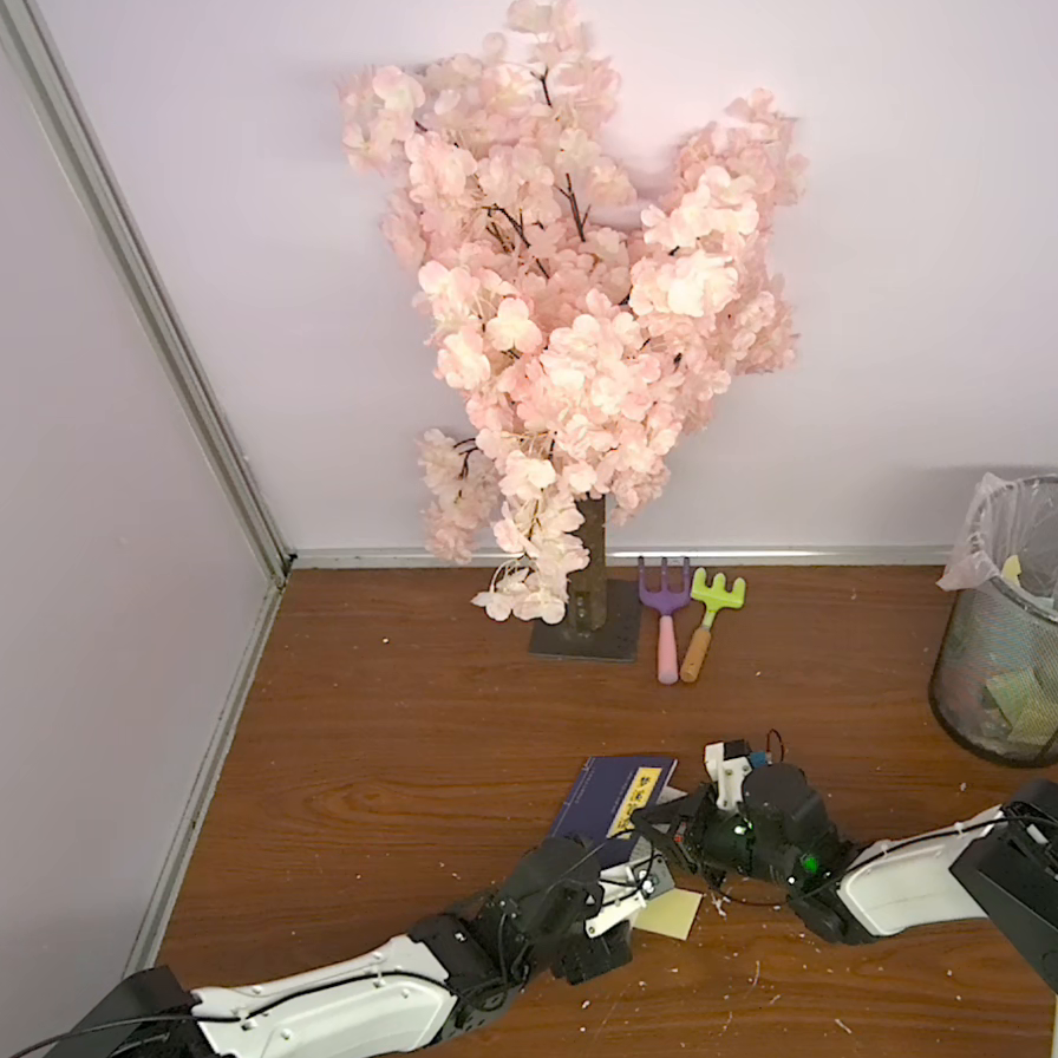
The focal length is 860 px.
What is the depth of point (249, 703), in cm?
109.0
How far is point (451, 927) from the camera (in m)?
0.656
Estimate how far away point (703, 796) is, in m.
0.831
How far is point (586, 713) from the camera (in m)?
1.081
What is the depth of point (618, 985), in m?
0.859
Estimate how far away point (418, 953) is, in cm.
61.1
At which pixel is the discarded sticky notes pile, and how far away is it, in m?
(1034, 717), 0.917 m
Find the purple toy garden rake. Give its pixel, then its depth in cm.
(665, 600), 118.7 cm
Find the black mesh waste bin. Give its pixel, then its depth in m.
(1011, 681), 0.941 m
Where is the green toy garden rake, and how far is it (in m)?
(712, 599), 1.187 m
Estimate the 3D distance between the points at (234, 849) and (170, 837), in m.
0.112
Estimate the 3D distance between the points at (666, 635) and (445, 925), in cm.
55.5
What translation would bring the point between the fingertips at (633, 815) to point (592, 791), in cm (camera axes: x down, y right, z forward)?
-1.1, -4.7, 7.5
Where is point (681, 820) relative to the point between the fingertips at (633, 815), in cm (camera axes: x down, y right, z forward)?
-1.5, 4.6, -9.0
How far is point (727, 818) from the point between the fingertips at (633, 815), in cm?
12.1
